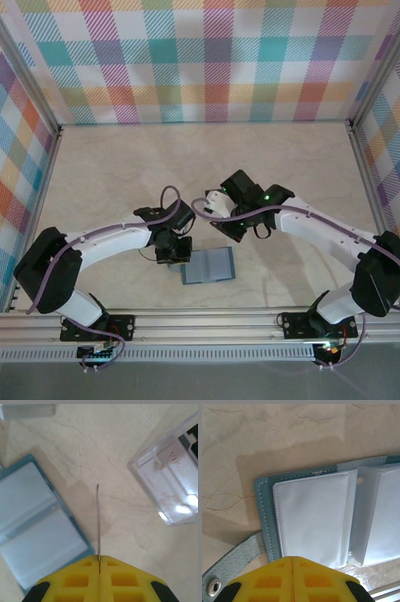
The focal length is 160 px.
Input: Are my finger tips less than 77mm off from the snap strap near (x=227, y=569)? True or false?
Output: true
